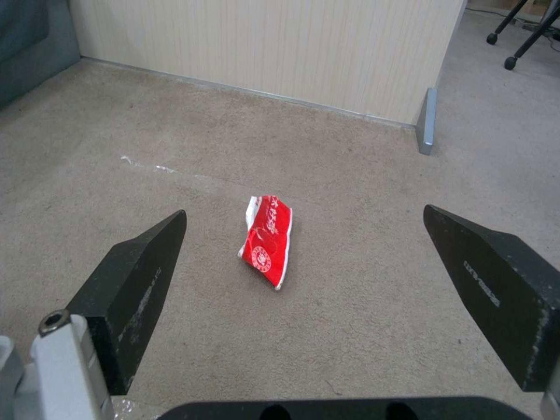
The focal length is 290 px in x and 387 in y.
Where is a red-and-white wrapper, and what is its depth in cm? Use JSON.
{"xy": [265, 248], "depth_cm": 52.3}
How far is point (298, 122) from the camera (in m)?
0.904
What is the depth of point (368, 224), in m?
0.662
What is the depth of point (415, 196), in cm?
75.1
